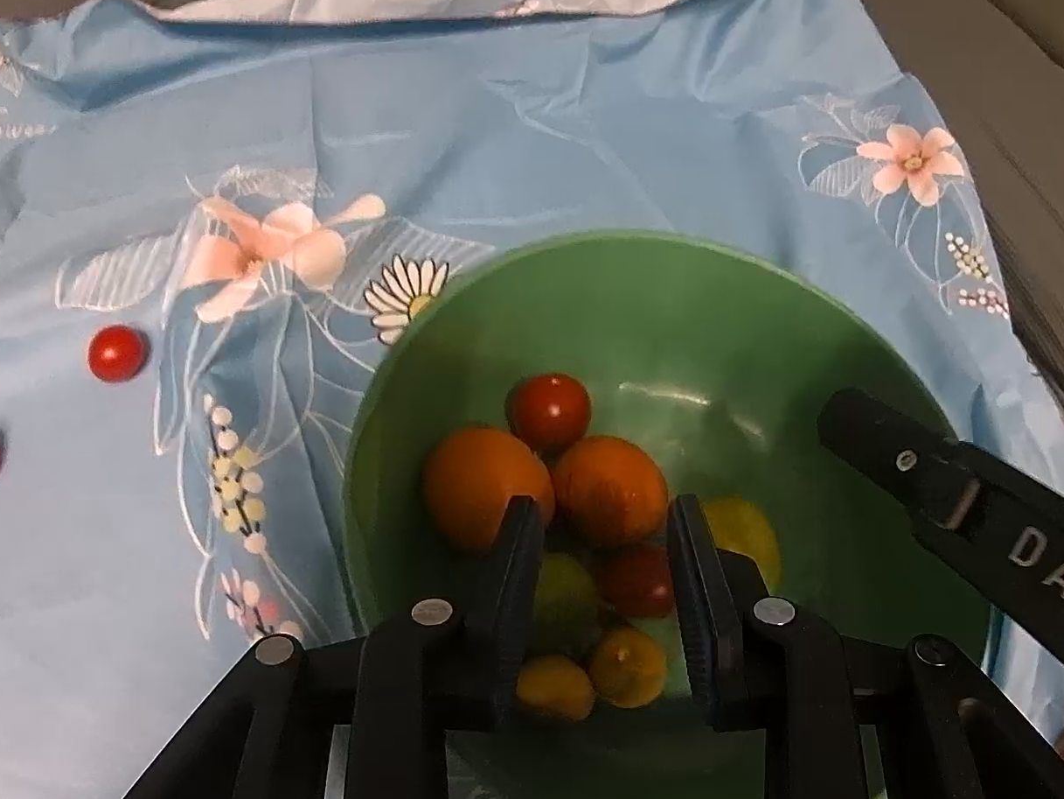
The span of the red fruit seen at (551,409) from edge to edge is 1.3 in.
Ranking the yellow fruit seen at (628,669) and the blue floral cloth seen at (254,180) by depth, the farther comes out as the blue floral cloth.
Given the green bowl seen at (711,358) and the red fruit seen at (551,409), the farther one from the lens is the green bowl.
